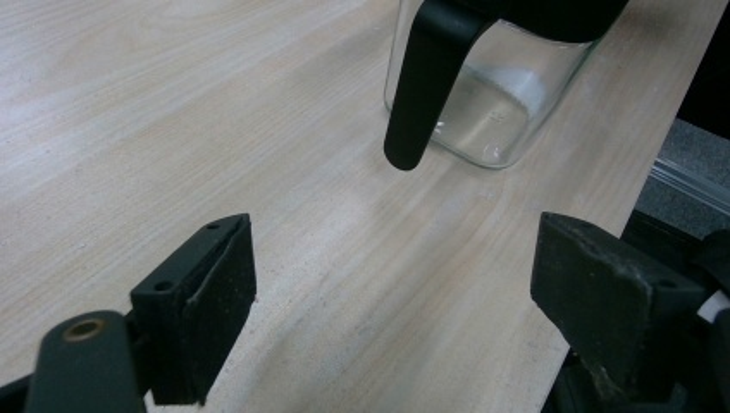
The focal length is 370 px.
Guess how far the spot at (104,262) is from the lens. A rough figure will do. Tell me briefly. Close to 13 cm.
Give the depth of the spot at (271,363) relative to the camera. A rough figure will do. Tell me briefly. Roughly 12 cm from the viewpoint.
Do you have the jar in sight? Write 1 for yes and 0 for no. 1
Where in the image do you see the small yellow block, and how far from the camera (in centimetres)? I can't answer that: there isn't a small yellow block in the photo.
